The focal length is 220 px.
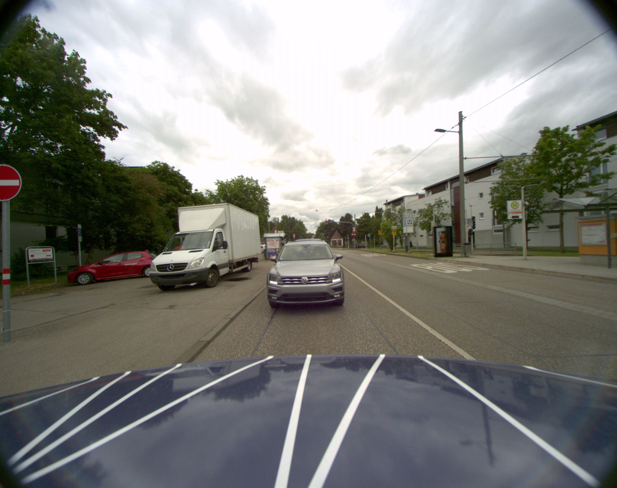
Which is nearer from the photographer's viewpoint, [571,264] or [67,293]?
[67,293]

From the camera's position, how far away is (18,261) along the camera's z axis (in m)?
11.9

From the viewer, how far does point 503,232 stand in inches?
1052

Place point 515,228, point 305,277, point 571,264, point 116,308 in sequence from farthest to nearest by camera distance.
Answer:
point 515,228, point 571,264, point 116,308, point 305,277

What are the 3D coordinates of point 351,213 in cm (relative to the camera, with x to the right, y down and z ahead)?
(1502, -1200, 7844)

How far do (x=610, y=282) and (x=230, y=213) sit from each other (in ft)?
43.0

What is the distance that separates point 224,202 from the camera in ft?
148

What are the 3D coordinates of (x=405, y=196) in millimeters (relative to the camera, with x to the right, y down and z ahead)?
(20464, -10548, 46064)

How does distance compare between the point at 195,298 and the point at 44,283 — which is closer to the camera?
the point at 195,298

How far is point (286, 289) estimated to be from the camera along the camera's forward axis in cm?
460

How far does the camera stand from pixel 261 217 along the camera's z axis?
45554 millimetres

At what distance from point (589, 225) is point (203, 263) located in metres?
14.9

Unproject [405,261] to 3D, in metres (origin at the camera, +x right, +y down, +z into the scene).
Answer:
(7.63, 1.16, 17.29)

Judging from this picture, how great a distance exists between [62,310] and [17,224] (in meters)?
14.6

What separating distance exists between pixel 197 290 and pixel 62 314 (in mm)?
3405

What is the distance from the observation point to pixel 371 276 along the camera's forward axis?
1062 cm

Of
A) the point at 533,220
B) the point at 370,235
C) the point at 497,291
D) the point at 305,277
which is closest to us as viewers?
the point at 305,277

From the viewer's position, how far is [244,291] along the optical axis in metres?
7.73

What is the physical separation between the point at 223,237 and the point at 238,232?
1.11 metres

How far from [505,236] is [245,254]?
30.9 metres

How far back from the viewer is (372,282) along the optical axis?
894 cm

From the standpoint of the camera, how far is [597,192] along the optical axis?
18679mm

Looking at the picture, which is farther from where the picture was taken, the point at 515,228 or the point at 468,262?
the point at 515,228
